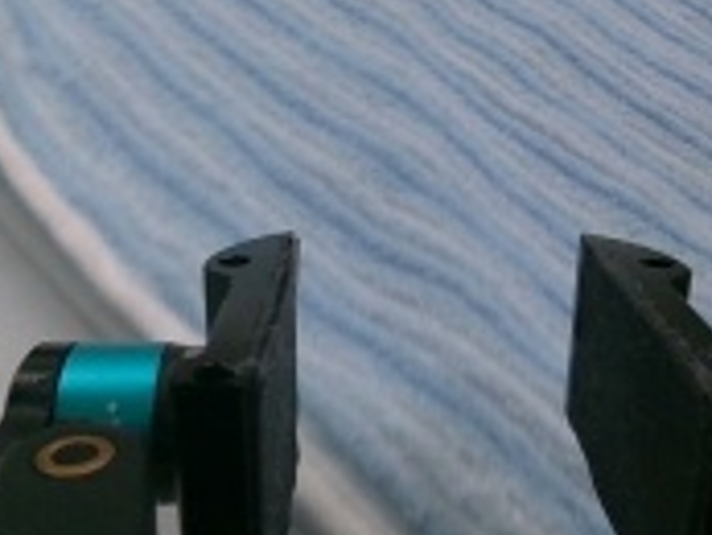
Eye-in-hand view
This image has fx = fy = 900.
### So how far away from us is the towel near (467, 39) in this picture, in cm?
24

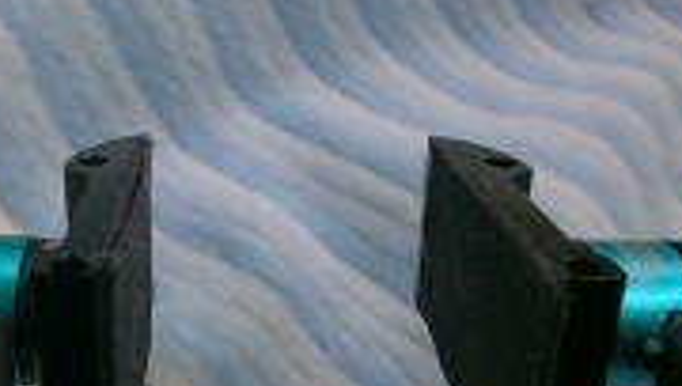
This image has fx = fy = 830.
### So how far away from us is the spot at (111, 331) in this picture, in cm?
7

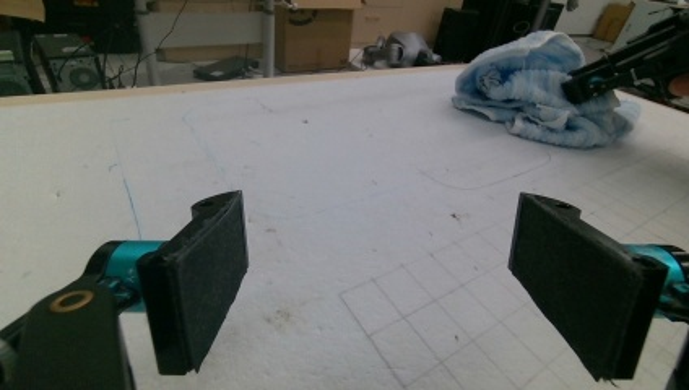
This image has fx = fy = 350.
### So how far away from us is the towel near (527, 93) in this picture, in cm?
34

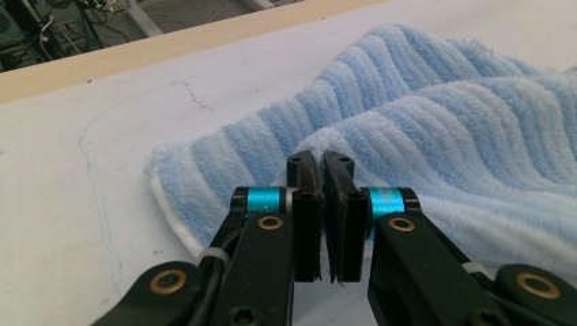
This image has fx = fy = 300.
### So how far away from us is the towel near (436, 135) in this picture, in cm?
14

